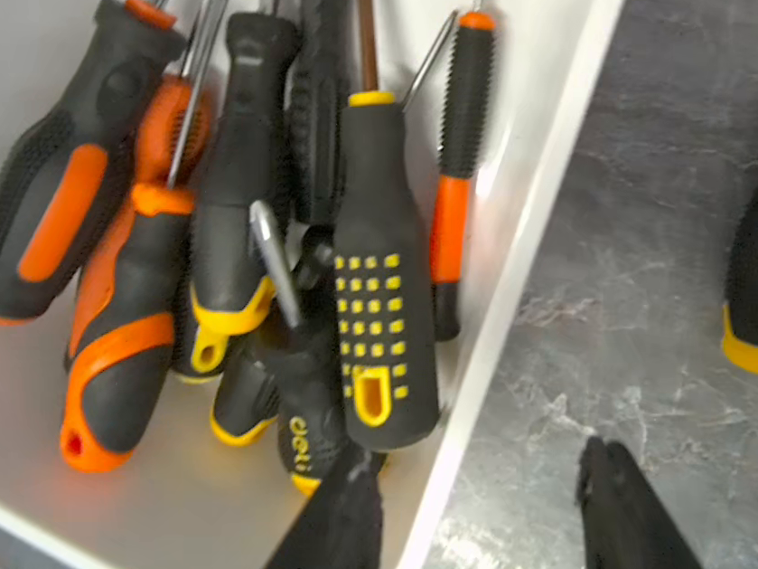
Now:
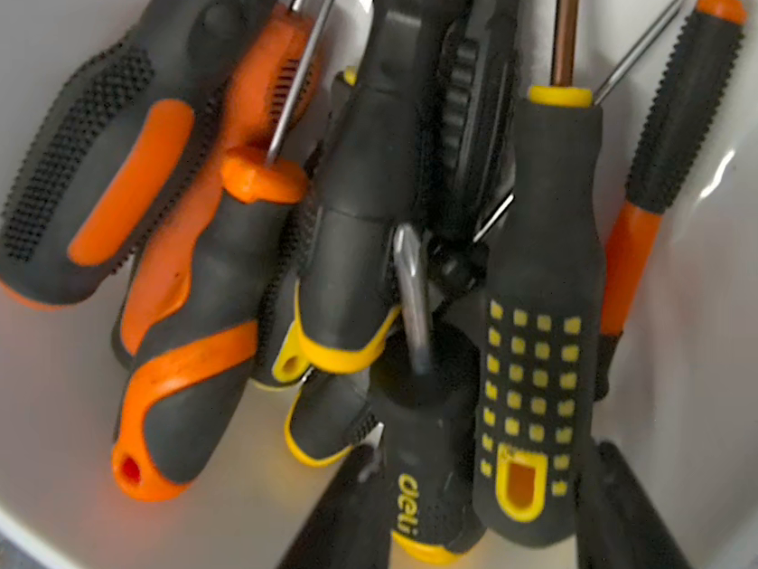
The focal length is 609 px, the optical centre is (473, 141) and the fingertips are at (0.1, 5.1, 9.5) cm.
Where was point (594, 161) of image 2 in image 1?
[402, 144]
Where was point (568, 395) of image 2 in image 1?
[397, 316]
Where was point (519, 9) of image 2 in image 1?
[339, 48]
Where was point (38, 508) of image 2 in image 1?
[5, 489]
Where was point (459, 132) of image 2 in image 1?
[305, 141]
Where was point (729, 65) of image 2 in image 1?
[489, 60]
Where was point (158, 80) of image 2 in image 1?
[77, 131]
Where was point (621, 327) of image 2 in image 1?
[456, 276]
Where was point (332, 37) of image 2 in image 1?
[211, 93]
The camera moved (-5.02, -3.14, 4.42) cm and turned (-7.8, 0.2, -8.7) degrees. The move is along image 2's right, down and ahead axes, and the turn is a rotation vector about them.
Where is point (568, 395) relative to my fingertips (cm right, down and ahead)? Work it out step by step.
Match in image 1: (397, 316)
Lens distortion: small
Without the rotation = (397, 316) rotated by (7.8, -0.2, 8.7) degrees = (378, 216)
Disparity in x = 378 − 568 = -190 px
Pixels from centre = 378 − 473 = -95 px
Depth = (focal length × move right − pixels from centre × move ahead) / disparity = (609 × (-5.02) − (-95) × 4.42) / (-190) = (-3057.18 − (-419.9)) / (-190) = -2637.28 / (-190) = 13.9 cm
Right of the camera ≈ 2.2 cm
Down from the camera ≈ 5.4 cm
From the fingertips = (right, down, depth) − fingertips = (2.2, 5.4, 13.9) − (0.1, 5.1, 9.5) = (2.1, 0.3, 4.4) cm
Between the fingers? no
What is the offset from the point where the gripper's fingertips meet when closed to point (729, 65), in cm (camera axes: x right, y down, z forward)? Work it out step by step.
Match in image 1: (489, 60)
Lens distortion: small
Without the rotation = (489, 60) rotated by (7.8, -0.2, 8.7) degrees = (506, -23)
Disparity in x = 506 − 729 = -223 px
Pixels from centre = 506 − 473 = 33 px
Depth = (focal length × move right − pixels from centre × move ahead) / disparity = (609 × (-5.02) − 33 × 4.42) / (-223) = (-3057.18 − 145.86) / (-223) = -3203.04 / (-223) = 14.4 cm
Right of the camera = (x − centre x) × depth / focal length = (729 − 473) × 14.4 / 609 = 6.1 cm
Down from the camera = (y − centre y) × depth / focal length = (65 − 141) × 14.4 / 609 = -1.8 cm
From the fingertips = (right, down, depth) − fingertips = (6.1, -1.8, 14.4) − (0.1, 5.1, 9.5) = (6.0, -6.9, 4.9) cm
Between the fingers? no
